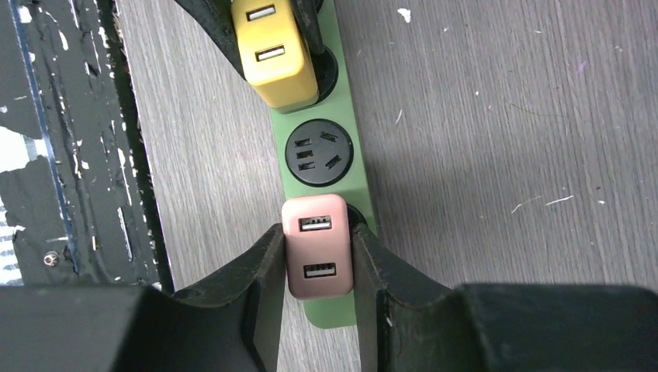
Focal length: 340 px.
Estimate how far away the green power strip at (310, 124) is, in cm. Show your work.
Real size ~ 4.4 cm
Edge pixels: (273, 131), (355, 116)
Apparent size = sqrt((355 - 273)**2 + (131 - 116)**2) = 83 px
Distance from the camera = focal length * real size / apparent size = 340 * 4.4 / 83 = 18.0 cm
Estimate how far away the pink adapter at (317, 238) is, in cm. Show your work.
Real size ~ 3.9 cm
Edge pixels: (313, 196), (323, 298)
Apparent size = sqrt((323 - 313)**2 + (298 - 196)**2) = 102 px
Distance from the camera = focal length * real size / apparent size = 340 * 3.9 / 102 = 13.0 cm
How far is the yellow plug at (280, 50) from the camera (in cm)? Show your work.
Real size ~ 2.7 cm
Edge pixels: (241, 60), (305, 44)
Apparent size = sqrt((305 - 241)**2 + (60 - 44)**2) = 66 px
Distance from the camera = focal length * real size / apparent size = 340 * 2.7 / 66 = 13.9 cm
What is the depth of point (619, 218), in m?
0.207
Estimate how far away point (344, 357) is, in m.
0.230
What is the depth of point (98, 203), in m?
0.239
